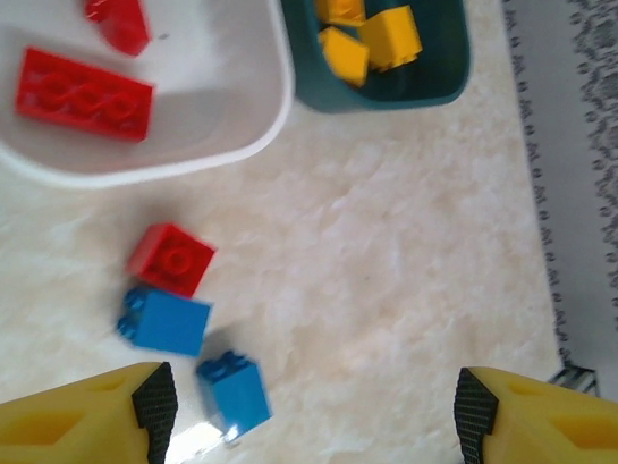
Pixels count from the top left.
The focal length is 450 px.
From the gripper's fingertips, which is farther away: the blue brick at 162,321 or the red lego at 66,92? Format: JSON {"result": "red lego"}
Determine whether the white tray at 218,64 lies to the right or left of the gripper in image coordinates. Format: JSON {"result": "left"}
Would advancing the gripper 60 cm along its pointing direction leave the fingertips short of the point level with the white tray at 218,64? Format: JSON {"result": false}
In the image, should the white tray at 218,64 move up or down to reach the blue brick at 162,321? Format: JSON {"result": "down"}
